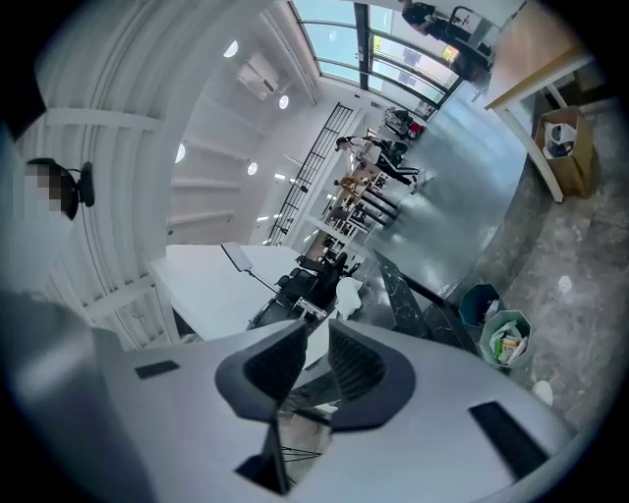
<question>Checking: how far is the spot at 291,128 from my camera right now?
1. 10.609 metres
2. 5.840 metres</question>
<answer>2</answer>
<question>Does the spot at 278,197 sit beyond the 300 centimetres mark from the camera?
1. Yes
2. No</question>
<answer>1</answer>
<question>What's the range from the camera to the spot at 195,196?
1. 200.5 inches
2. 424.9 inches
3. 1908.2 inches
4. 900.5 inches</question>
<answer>1</answer>
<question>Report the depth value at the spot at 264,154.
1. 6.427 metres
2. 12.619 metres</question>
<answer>1</answer>
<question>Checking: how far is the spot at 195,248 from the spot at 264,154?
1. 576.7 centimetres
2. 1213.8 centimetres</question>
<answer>1</answer>
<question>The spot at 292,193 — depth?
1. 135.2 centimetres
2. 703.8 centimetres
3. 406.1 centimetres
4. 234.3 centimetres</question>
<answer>2</answer>
